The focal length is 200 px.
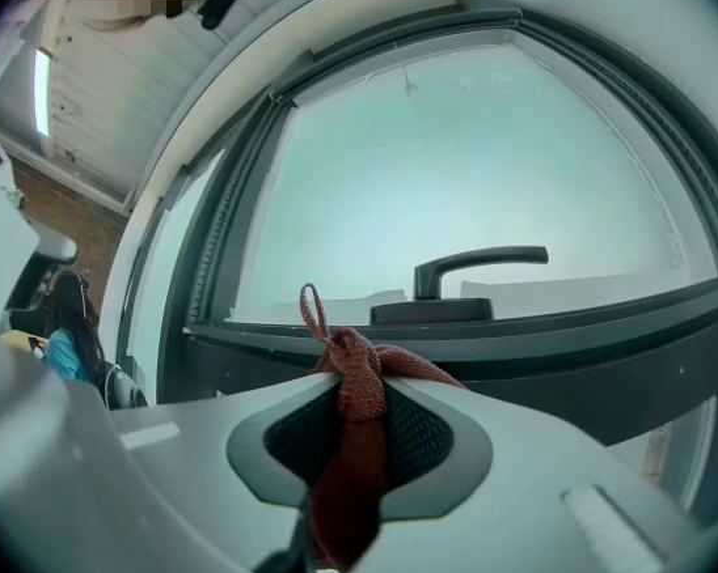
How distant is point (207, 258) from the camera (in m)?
0.343

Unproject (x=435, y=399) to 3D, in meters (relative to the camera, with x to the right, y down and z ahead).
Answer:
(0.029, 0.043, 0.067)

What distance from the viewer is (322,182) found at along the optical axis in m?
0.355

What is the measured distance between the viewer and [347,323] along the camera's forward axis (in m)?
0.247

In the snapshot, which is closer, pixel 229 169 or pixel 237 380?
pixel 237 380

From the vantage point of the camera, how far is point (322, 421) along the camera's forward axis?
0.078 m

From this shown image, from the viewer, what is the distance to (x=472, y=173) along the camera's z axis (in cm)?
22.2

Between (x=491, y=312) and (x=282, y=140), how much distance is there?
69.6 centimetres

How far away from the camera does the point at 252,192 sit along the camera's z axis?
1.404 feet

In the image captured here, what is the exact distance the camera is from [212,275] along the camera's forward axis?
349 mm

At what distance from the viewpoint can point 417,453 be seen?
2.48 inches

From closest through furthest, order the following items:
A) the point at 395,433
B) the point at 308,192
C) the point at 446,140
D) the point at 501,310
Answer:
the point at 395,433 < the point at 501,310 < the point at 446,140 < the point at 308,192

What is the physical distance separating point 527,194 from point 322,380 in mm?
290

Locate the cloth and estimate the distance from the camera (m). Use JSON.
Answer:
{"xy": [355, 393], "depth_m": 0.089}

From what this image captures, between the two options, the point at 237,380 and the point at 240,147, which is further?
the point at 240,147

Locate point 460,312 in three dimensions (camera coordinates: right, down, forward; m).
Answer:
(0.087, 0.023, 0.158)

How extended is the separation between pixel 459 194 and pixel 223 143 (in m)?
1.899

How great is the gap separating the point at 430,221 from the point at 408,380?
0.673 ft
